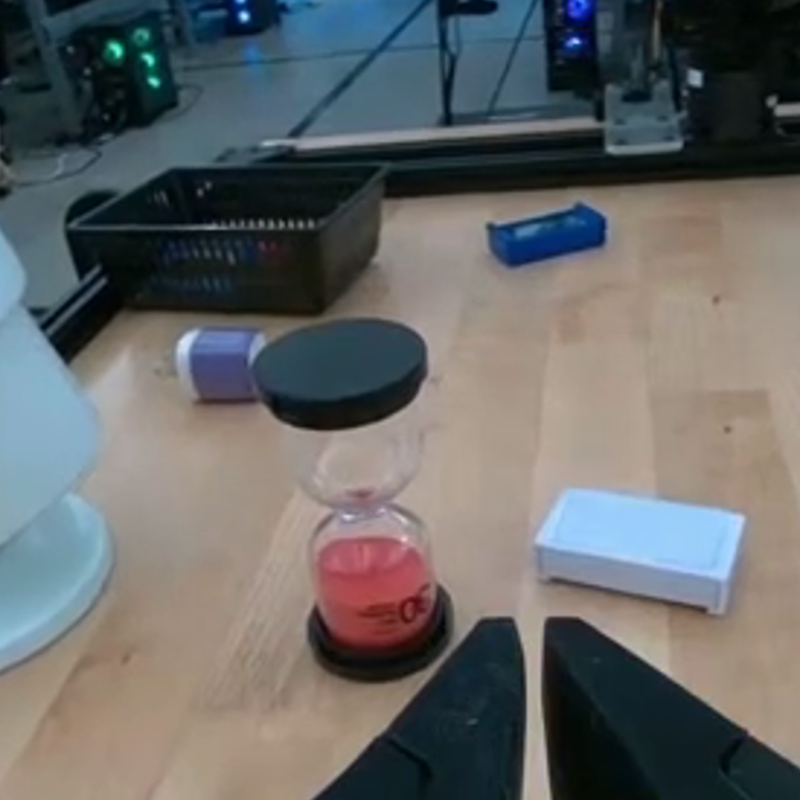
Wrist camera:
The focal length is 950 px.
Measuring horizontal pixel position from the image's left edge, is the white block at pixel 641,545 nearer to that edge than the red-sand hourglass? no
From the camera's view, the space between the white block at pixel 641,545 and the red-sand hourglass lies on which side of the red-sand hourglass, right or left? right
